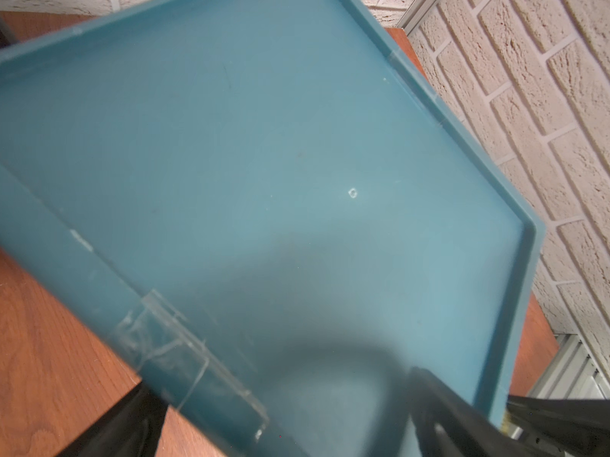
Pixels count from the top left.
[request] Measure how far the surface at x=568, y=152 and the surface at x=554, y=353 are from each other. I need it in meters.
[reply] 0.360
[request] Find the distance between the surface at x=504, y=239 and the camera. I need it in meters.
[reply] 0.158
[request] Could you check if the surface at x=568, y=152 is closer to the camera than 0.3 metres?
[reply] No
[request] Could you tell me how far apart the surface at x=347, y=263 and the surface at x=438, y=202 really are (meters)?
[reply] 0.071
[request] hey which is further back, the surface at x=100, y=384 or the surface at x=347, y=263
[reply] surface at x=100, y=384
